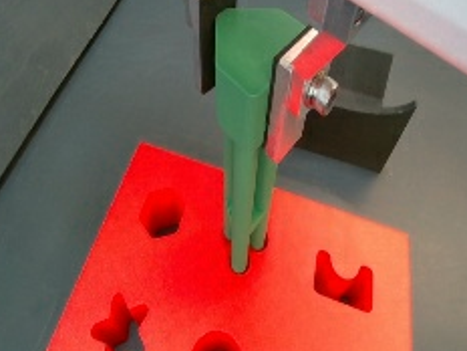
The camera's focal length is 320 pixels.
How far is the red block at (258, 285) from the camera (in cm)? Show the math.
Actual span: about 23.7 cm
Edges: (77, 285), (409, 285)
Span in the image = 409 - 77 = 332 px
Depth = focal length * actual span / span in the image = 320 * 23.7 / 332 = 22.8 cm
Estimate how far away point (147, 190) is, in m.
0.26
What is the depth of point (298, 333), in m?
0.21
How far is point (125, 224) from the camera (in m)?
0.24
